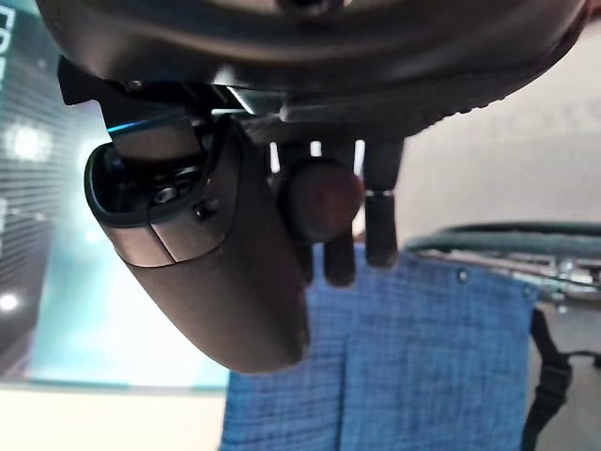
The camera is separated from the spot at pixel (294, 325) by 8.0 centimetres.
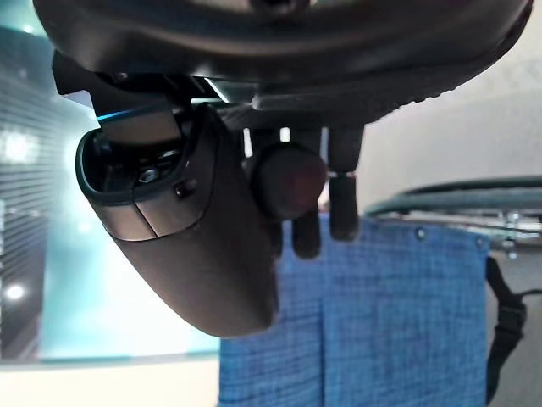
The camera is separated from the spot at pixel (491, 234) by 36.9 centimetres.
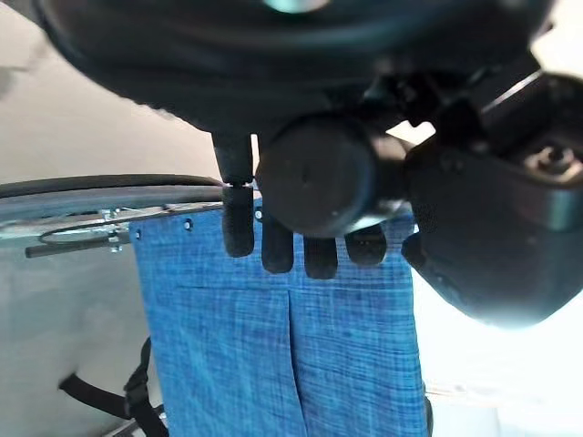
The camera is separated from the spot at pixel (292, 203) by 7.0 centimetres.
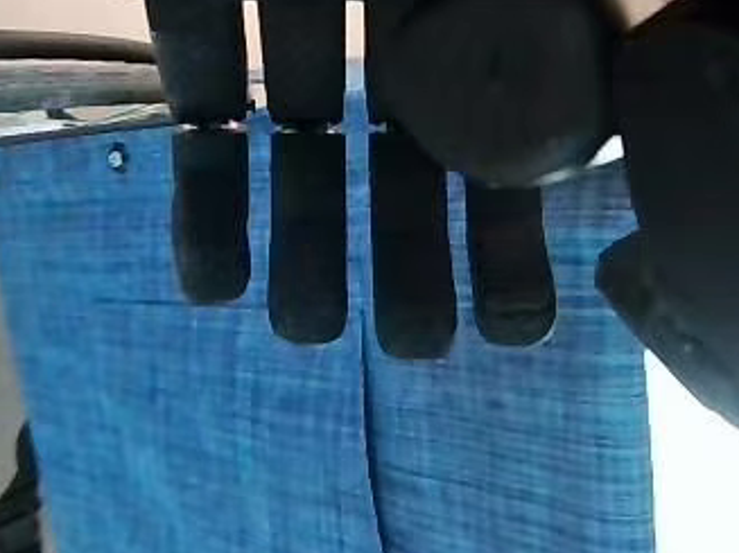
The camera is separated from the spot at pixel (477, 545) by 17.4 centimetres.
